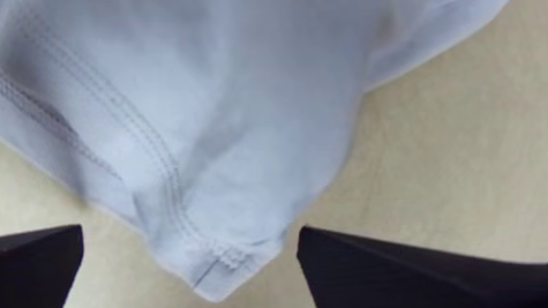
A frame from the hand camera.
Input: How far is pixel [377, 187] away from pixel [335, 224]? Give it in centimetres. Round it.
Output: 2 centimetres
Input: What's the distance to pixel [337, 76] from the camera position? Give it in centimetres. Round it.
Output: 13 centimetres
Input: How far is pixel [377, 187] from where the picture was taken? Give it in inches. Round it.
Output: 6 inches
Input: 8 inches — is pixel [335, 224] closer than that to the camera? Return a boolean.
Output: true
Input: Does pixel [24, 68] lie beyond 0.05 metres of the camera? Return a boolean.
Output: true
